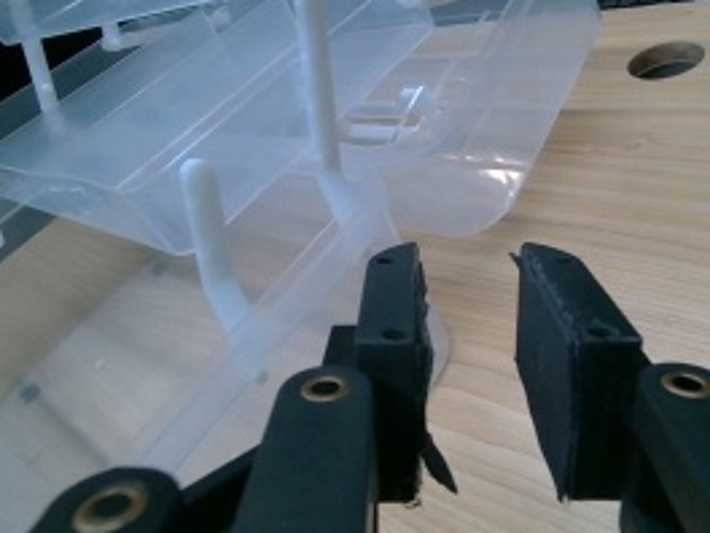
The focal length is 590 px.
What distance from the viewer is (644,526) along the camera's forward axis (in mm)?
67

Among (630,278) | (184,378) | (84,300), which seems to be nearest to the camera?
(630,278)

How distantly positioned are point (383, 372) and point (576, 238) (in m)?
0.25

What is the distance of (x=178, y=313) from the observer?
0.41 meters

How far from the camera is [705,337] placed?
0.23 metres

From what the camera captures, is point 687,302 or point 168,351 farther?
point 168,351

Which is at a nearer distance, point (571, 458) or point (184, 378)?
point (571, 458)

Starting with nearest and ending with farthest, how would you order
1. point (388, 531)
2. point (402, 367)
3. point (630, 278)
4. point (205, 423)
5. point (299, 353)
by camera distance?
1. point (402, 367)
2. point (205, 423)
3. point (299, 353)
4. point (388, 531)
5. point (630, 278)

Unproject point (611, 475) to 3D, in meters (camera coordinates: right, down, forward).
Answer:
(0.034, 0.028, 0.075)

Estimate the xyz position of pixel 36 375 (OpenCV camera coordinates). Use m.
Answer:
(-0.222, 0.076, 0.441)

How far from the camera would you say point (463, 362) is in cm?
27.5

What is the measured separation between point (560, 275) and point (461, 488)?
16.8 centimetres

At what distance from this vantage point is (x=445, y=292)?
0.31 m

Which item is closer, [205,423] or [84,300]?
[205,423]

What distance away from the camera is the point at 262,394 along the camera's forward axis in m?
0.20

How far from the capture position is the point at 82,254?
45.7 cm

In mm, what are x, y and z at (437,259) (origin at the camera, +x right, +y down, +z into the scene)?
(48, -4, 336)

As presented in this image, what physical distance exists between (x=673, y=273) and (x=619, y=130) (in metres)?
0.13

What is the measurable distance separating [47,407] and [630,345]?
16.35 inches

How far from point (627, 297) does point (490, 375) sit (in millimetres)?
73

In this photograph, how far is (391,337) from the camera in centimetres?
7.8

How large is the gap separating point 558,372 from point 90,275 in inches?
17.64

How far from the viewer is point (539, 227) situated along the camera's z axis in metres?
0.32
